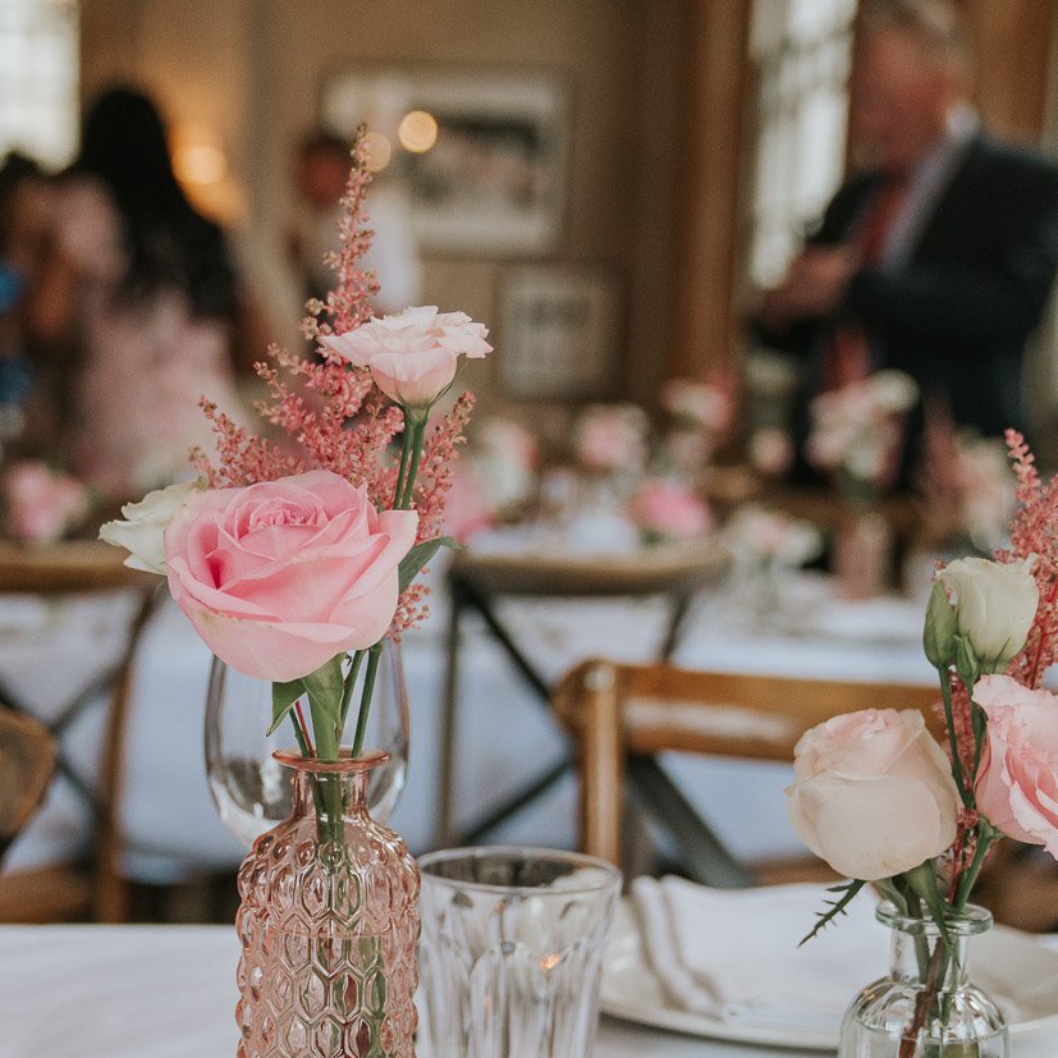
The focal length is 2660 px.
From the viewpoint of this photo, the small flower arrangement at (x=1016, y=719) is 67.7cm away.
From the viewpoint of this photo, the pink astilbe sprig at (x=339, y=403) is 67.2cm away.
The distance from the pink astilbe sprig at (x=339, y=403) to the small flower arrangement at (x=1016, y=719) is 19.0cm.
